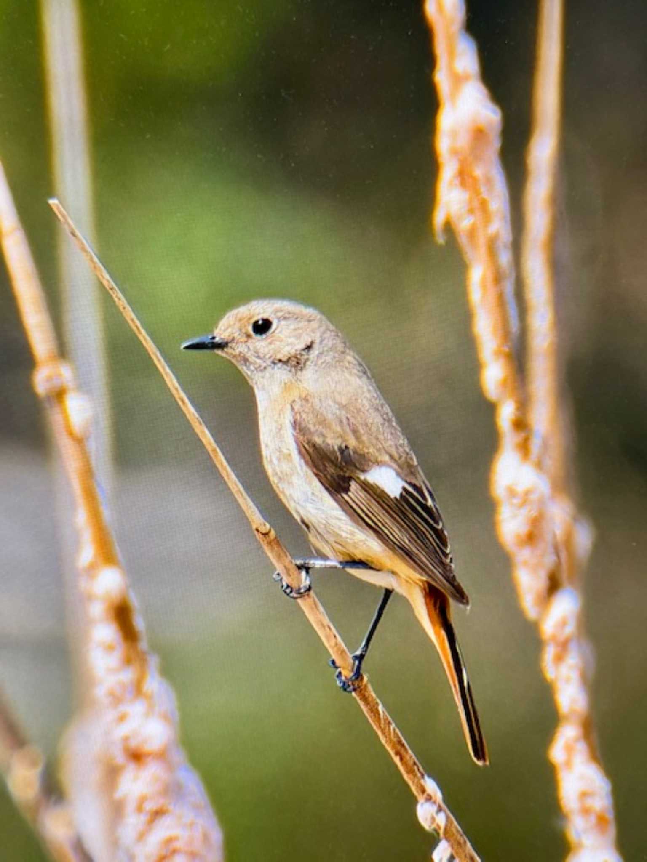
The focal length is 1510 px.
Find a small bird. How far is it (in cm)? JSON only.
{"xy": [348, 472], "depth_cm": 39.1}
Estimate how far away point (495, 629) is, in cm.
42.0
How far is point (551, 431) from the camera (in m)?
0.42
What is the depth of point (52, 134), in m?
0.39
